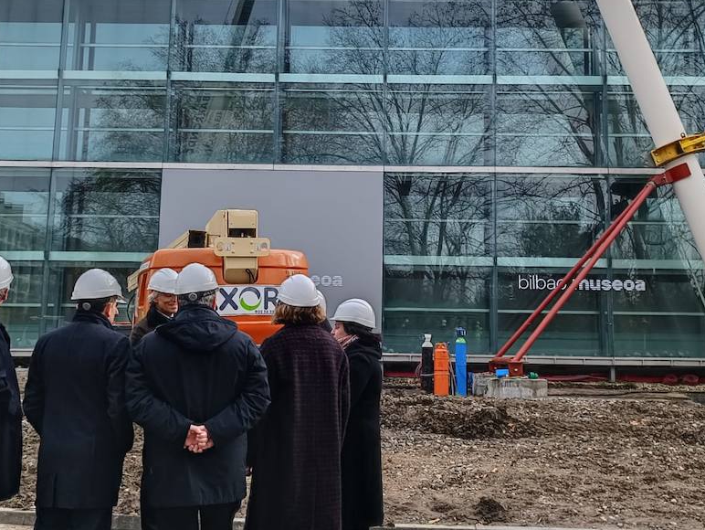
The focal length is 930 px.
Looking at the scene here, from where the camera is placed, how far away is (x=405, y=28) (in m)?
22.3

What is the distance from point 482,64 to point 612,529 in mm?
15972

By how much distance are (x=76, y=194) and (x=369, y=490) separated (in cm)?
1779

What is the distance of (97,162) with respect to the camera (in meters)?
22.0

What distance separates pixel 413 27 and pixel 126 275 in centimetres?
902

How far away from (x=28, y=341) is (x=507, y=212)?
37.7 feet

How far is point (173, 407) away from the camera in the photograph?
4.78m

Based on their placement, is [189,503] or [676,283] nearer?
[189,503]

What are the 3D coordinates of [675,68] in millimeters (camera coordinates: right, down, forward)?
(7776, -4715, 21804)

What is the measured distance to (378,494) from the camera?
19.0 ft

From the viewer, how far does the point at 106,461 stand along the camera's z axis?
16.0ft

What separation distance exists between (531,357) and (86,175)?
11.2 meters

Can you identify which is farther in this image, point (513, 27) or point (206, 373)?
point (513, 27)

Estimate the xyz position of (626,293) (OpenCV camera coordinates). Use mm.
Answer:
(6334, 658, 21206)

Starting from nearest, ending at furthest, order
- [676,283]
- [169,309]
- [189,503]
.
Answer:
[189,503]
[169,309]
[676,283]

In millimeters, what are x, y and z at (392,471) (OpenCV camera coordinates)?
(419, 2146, 9768)

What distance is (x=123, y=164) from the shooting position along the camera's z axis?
2193cm

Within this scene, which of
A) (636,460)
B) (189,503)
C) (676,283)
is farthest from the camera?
(676,283)

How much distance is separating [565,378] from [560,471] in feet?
37.0

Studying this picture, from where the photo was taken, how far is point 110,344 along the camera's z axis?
4950 millimetres

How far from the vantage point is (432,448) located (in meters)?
11.1

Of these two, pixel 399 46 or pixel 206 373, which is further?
pixel 399 46

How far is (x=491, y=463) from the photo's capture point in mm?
10157
